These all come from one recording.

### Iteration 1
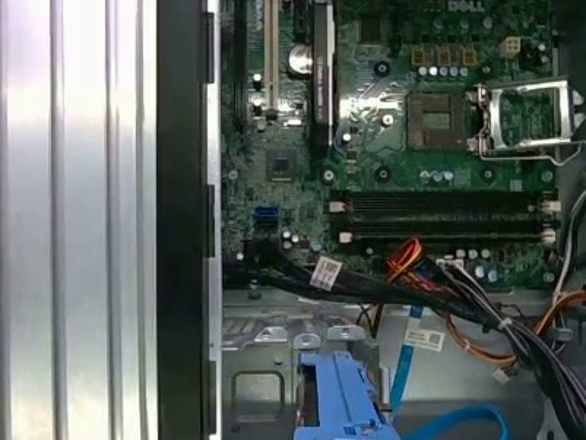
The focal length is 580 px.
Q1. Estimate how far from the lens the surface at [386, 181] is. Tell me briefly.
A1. Approximately 41.1 centimetres.

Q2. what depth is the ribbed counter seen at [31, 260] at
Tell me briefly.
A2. Close to 42.3 centimetres.

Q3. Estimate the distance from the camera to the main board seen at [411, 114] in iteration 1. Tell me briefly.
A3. I'd estimate 41.4 centimetres.


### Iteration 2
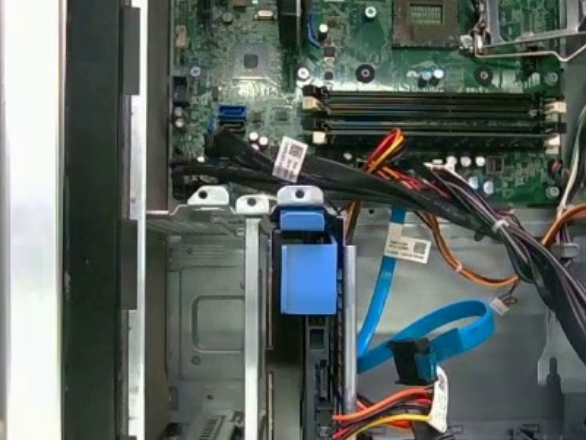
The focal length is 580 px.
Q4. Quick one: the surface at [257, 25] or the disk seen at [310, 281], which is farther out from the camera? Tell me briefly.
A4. The surface at [257, 25] is further away.

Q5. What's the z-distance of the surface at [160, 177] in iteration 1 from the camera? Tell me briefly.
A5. Looks like 24.9 centimetres.

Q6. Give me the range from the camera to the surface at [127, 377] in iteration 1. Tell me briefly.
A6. It's 41.8 centimetres away.

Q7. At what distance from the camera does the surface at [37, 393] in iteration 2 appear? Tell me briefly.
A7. Close to 37.3 centimetres.

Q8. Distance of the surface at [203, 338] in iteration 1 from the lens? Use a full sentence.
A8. The camera is 24.6 centimetres from the surface at [203, 338] in iteration 1.

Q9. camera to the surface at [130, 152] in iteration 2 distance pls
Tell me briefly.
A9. I'd estimate 20.9 centimetres.

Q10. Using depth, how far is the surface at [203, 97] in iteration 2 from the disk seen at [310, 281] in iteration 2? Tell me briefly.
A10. 18.9 centimetres or so.

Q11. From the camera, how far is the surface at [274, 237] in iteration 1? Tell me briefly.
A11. Around 40.2 centimetres.

